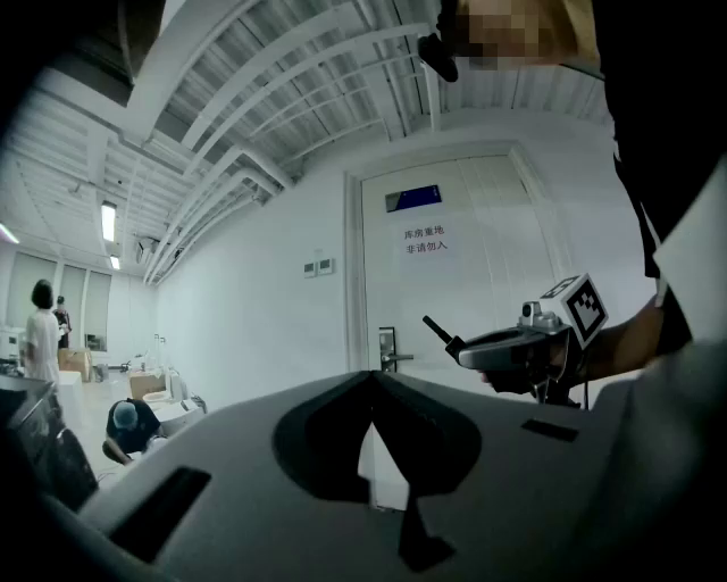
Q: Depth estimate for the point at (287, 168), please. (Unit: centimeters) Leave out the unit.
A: 120.7
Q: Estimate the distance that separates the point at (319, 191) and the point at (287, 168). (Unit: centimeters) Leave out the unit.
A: 46.6
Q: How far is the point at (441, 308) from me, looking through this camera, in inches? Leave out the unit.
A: 27.9
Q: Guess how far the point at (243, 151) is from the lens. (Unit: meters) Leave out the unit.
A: 0.826
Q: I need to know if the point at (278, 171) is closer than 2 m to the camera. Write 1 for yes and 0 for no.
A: 1
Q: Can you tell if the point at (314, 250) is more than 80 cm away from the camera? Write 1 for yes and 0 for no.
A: 1
